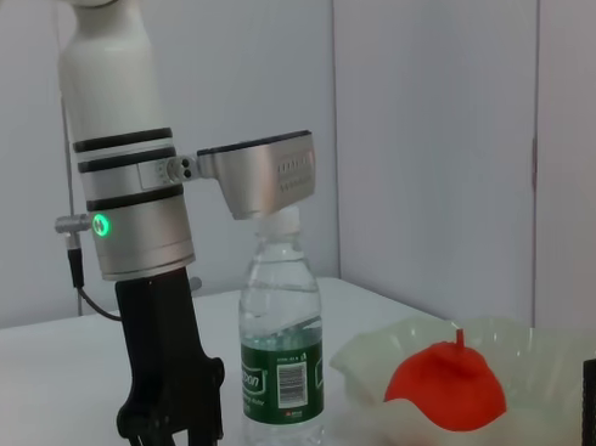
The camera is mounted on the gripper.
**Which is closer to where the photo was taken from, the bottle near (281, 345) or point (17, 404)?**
The bottle near (281, 345).

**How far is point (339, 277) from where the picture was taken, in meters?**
~1.104 m.

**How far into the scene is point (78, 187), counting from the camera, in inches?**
~36.3 in.

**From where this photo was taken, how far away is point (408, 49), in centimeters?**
~87.3 cm.

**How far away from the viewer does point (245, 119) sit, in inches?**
~39.5 in.

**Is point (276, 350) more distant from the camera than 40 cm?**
Yes.

